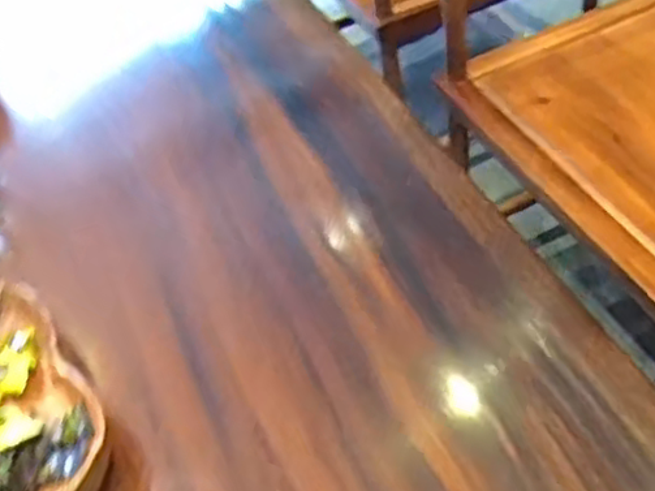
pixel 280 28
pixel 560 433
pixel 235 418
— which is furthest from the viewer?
pixel 280 28

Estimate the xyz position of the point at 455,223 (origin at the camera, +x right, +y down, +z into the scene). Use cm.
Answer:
(10.4, -1.8, 65.7)

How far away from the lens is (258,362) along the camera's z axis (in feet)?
1.94

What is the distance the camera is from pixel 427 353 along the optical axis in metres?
0.57

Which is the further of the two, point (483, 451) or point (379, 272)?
point (379, 272)

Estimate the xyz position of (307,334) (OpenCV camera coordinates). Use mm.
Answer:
(-14, 67, 603)

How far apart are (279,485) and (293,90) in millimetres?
422

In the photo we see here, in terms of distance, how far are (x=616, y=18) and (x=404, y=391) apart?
97.9cm

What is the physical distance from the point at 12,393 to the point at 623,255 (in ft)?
2.35

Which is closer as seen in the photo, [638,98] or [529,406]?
[529,406]

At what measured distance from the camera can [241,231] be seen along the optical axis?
0.68m

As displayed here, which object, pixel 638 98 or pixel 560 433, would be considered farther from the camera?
pixel 638 98

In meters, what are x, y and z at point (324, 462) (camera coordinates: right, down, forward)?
(-0.002, 0.144, 0.528)

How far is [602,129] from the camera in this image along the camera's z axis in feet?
3.80

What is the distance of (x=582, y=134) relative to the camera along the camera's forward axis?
45.37 inches

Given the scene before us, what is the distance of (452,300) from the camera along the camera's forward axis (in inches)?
23.78

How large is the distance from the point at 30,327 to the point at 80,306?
0.05 meters

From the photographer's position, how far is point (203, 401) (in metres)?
0.58

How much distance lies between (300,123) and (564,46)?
2.201 ft

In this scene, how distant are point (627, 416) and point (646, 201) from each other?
615mm

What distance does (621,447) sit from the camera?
1.611 ft

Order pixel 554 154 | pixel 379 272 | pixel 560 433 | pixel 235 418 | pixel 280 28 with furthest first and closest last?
pixel 554 154 > pixel 280 28 > pixel 379 272 > pixel 235 418 > pixel 560 433

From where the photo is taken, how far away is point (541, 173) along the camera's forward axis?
1102mm
